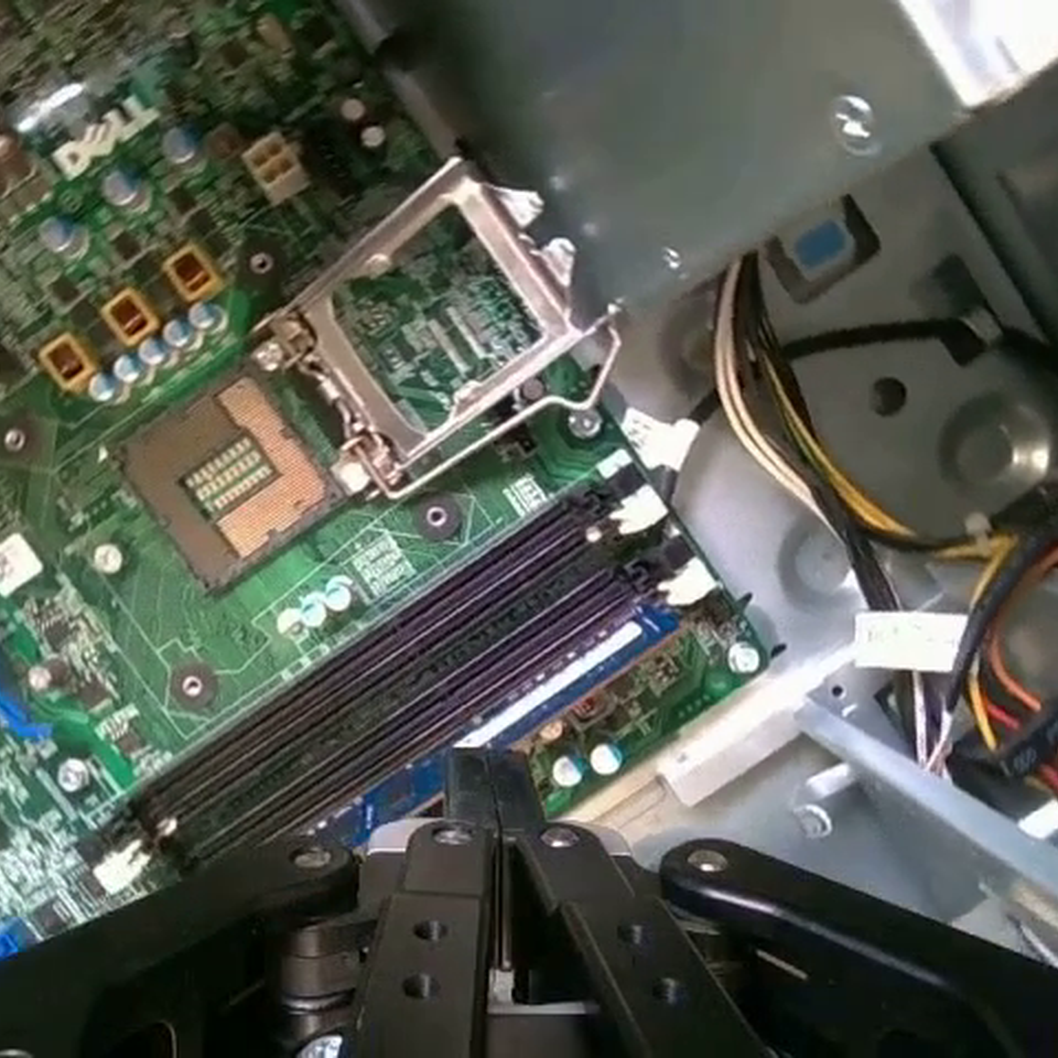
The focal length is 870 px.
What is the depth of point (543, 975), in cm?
10.4
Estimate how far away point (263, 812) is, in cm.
21.9
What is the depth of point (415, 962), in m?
0.085
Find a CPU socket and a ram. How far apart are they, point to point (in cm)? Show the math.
CPU socket: pixel (236, 463), depth ≈ 21.6 cm
Ram: pixel (567, 691), depth ≈ 19.2 cm
Difference across the image ≈ 9.4 cm
Depth difference = 21.6 − 19.2 = 2.4 cm
Straight-line distance = √(difference across the image² + depth difference²) = √(9.4² + 2.4²) = 9.7 cm
